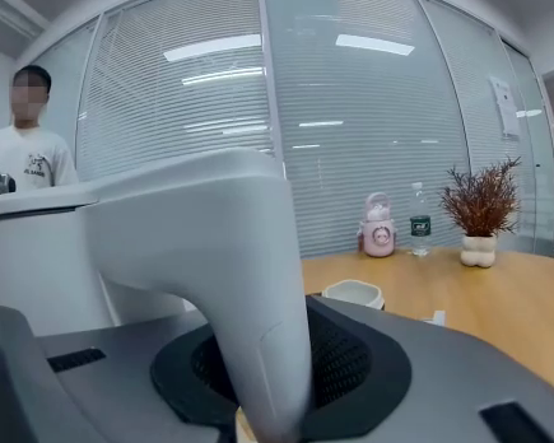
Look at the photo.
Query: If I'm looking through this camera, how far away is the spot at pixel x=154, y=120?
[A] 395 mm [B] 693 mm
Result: [B]
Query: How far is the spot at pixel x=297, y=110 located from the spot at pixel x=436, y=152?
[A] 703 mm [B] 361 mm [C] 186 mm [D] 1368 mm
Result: [A]
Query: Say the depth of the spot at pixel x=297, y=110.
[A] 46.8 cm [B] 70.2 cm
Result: [B]
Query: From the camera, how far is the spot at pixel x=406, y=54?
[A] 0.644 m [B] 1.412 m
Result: [A]
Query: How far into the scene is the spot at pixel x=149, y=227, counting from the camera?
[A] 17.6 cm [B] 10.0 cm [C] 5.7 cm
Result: [C]
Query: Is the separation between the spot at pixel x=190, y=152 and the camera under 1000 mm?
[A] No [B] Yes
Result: [B]
